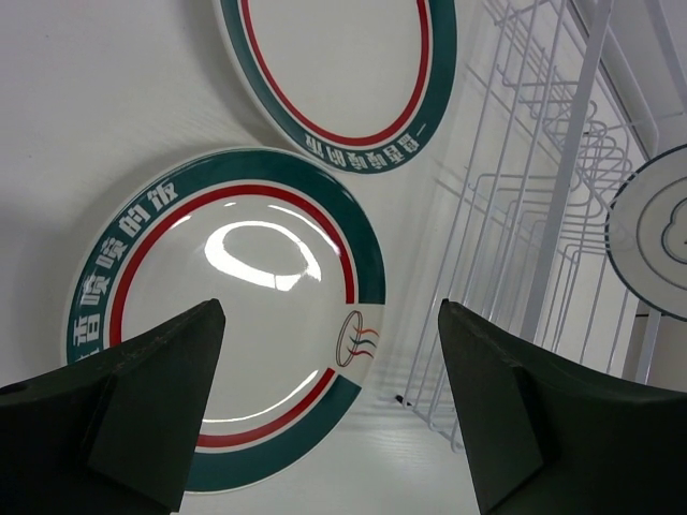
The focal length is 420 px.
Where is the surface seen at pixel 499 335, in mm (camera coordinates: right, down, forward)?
(39, 20, 107)

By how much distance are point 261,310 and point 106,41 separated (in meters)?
0.16

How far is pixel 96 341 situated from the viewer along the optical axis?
7.56 inches

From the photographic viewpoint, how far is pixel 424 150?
350mm

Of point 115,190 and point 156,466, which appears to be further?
point 115,190

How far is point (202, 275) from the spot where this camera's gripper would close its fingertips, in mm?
113

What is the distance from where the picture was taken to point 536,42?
44.8 centimetres

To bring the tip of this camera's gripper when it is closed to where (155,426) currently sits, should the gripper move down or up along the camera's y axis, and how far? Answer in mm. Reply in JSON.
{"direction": "down", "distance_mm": 21}

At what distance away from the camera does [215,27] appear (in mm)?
225

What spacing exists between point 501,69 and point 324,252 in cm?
28.0

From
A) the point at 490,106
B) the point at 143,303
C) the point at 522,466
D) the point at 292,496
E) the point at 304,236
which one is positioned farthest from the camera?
the point at 490,106

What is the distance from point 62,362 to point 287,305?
127 mm

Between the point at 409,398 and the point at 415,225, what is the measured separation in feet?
0.50

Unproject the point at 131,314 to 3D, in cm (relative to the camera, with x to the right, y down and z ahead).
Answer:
(-10.9, 2.9, 21.1)

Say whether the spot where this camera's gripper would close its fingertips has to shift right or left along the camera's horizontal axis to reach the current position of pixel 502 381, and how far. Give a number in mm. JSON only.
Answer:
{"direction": "right", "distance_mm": 41}

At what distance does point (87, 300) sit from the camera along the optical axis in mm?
184

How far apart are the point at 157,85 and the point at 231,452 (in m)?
0.21

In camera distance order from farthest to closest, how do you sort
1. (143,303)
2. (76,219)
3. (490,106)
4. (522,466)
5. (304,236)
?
(490,106) > (304,236) > (143,303) > (76,219) > (522,466)

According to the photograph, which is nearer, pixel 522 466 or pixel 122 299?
pixel 522 466

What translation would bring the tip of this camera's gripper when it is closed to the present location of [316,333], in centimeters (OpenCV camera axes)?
(-1.5, 3.4, 14.2)

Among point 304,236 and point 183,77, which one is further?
point 304,236

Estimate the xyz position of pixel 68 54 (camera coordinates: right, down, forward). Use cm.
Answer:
(-12.4, -9.0, 18.5)

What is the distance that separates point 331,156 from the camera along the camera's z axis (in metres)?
0.27

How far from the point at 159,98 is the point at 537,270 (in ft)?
0.80

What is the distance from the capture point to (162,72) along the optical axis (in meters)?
0.21

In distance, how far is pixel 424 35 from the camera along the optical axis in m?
0.32

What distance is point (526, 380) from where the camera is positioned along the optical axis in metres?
0.08
